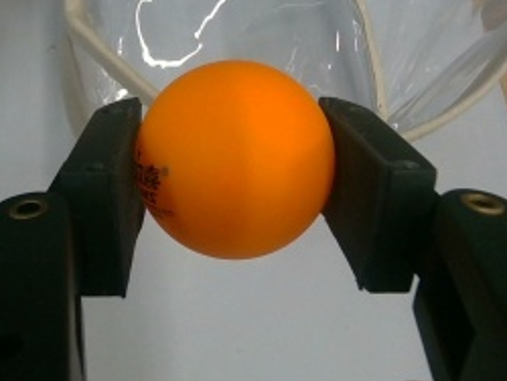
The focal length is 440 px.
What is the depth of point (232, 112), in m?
0.088
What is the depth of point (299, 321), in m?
0.317
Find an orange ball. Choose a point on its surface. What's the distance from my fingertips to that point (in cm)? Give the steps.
Where the fingertips would meet: pixel (232, 169), depth ≈ 11.2 cm
Orange ball: pixel (236, 159), depth ≈ 8.5 cm
Ahead = object depth − fingertip depth = 8.5 − 11.2 = -2.7 cm
Right of the fingertips ≈ -0.1 cm
Down from the fingertips ≈ -0.4 cm
Distance = √(ahead² + right² + down²) = √((-2.7)² + (-0.1)² + (-0.4)²) = 2.7 cm
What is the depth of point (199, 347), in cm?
31.2
